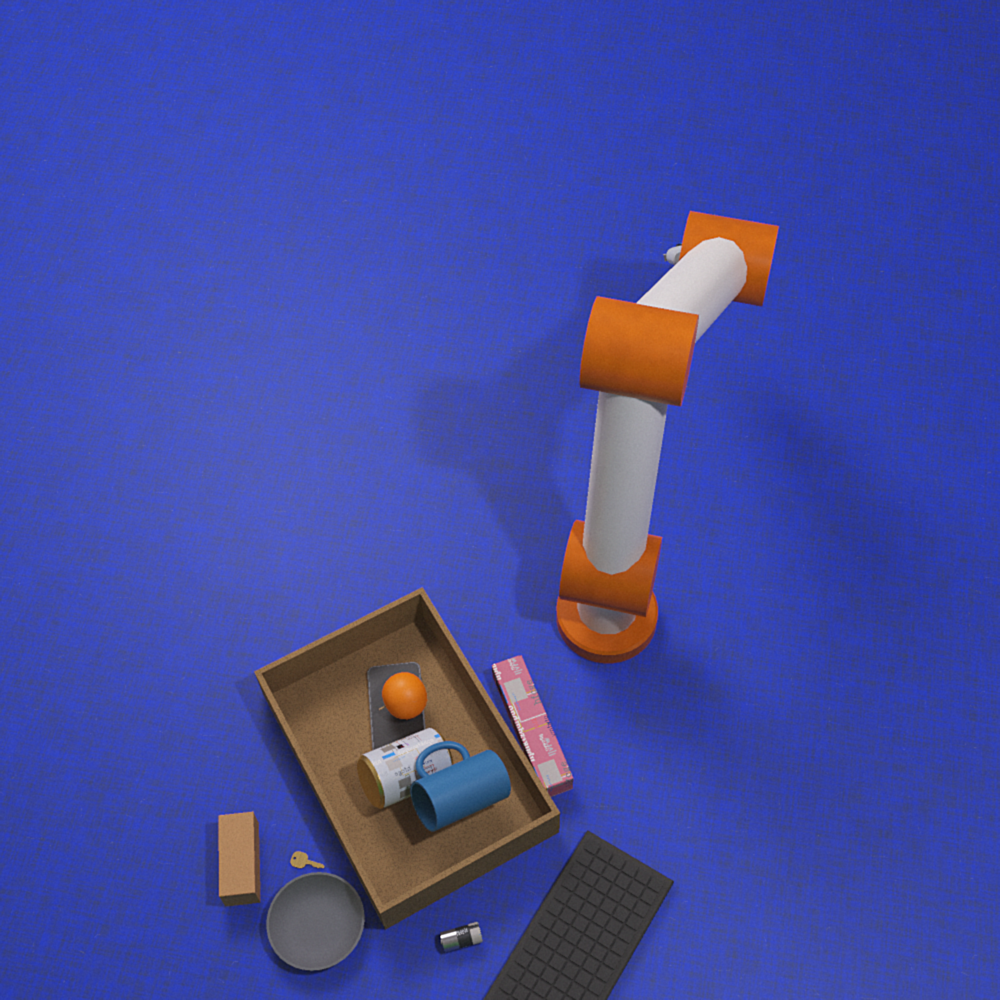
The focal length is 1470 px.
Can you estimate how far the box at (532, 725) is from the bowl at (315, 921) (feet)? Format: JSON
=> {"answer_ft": 1.3}
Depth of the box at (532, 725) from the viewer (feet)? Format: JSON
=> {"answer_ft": 6.5}
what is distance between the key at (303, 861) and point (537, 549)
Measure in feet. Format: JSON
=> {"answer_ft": 1.9}
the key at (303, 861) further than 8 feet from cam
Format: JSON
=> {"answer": false}
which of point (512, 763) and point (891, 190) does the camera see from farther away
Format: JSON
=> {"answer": "point (891, 190)"}
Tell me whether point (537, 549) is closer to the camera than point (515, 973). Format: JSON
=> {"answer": false}
